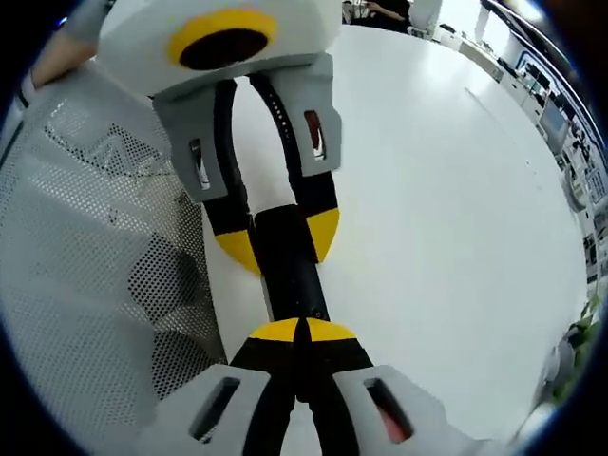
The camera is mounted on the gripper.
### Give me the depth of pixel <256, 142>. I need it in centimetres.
19.5

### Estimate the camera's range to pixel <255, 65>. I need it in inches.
2.4

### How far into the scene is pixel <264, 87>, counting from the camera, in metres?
0.079

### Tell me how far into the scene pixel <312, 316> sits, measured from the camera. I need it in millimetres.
123

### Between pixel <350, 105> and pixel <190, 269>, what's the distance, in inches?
10.2

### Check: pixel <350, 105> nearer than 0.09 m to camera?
no

